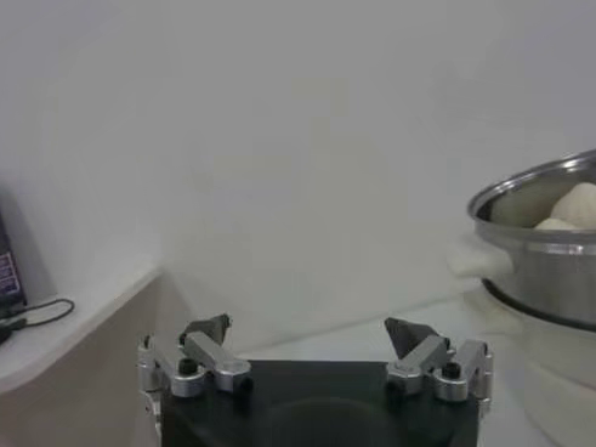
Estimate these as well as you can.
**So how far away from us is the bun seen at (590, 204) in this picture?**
40.4 cm

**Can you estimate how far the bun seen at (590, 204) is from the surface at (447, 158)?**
27.2 cm

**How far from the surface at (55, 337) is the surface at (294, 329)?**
38.8 cm

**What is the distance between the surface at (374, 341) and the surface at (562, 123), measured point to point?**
44.7 cm

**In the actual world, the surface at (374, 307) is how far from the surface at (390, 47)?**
43.4 cm

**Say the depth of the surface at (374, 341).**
64.0 cm

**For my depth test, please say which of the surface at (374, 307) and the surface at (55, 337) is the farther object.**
the surface at (374, 307)

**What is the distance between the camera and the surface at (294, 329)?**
73.1 cm

